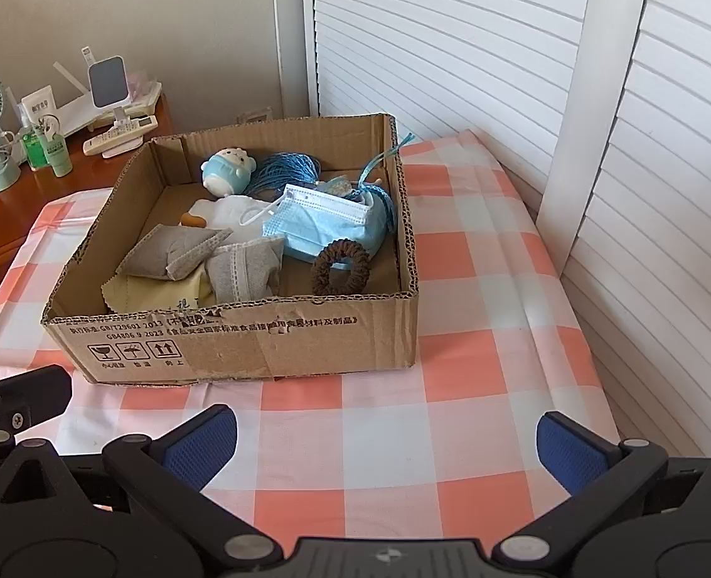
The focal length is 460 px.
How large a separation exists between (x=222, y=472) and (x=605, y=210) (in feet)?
1.180

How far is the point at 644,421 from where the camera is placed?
0.379m

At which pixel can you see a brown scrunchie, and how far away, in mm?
[342,266], 338 mm

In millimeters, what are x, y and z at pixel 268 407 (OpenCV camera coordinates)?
(-59, 80, 307)

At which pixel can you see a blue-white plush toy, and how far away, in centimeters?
(229, 169), 42.0 centimeters

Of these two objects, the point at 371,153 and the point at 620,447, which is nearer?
the point at 620,447

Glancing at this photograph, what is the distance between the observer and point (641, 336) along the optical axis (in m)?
0.358

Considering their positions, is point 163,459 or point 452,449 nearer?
point 163,459

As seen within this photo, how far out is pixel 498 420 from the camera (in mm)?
287

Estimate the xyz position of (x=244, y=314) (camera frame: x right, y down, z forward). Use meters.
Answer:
(-0.064, 0.015, 0.266)

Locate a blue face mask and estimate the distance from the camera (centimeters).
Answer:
(323, 222), 36.1 centimeters

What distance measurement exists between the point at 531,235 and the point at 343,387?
0.231m

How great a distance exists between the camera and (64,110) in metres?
0.751

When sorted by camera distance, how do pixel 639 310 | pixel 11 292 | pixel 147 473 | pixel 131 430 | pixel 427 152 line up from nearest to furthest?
pixel 147 473 → pixel 131 430 → pixel 639 310 → pixel 11 292 → pixel 427 152

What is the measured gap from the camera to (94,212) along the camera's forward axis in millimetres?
477

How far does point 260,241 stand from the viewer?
0.355 meters

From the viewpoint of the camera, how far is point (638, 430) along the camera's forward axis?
1.274 ft

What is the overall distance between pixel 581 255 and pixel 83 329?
41.5 centimetres

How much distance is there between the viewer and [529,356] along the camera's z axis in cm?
31.9

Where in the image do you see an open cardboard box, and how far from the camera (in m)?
(254, 341), 0.285 m

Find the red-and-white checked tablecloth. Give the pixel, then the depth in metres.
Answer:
(486, 351), 0.326 metres

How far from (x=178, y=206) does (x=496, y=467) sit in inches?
14.84
